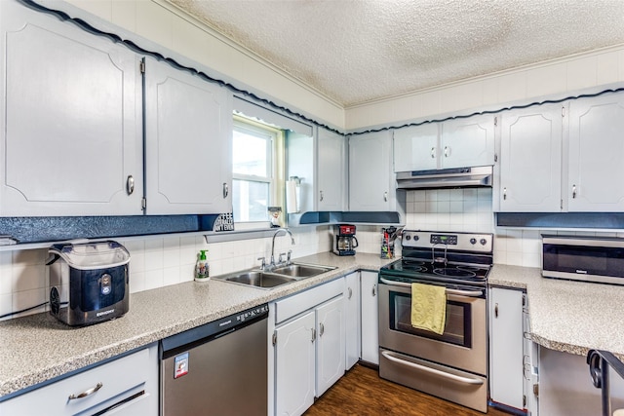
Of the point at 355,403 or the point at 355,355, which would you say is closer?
the point at 355,403

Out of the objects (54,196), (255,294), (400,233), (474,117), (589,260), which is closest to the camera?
(54,196)

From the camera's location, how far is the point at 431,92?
2.85 meters

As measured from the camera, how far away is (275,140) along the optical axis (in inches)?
109

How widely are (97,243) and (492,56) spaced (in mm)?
2732

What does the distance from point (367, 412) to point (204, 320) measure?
1.43 meters

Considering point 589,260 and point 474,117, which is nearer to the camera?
point 589,260

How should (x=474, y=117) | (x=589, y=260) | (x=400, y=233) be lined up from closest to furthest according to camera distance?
(x=589, y=260) < (x=474, y=117) < (x=400, y=233)

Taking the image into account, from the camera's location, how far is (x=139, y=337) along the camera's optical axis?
45.2 inches

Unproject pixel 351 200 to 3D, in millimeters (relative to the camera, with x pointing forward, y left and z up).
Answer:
(3094, -391, 77)

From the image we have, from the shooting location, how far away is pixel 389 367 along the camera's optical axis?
8.09 ft

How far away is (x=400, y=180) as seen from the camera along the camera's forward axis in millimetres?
2814

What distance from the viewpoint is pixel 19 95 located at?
43.2 inches

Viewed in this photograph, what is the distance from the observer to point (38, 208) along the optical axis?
1.15 m

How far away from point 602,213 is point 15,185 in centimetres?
333

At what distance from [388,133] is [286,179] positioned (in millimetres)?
1037

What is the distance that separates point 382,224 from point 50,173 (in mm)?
2519

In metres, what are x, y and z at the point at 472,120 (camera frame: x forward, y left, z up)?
(2.49, -1.28, 0.70)

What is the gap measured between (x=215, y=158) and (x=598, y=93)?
8.15 feet

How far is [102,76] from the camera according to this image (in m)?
1.31

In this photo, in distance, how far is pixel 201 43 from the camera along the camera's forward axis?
1902 mm

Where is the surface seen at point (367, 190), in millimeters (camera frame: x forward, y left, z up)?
(3002, -529, 169)

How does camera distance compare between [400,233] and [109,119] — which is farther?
[400,233]
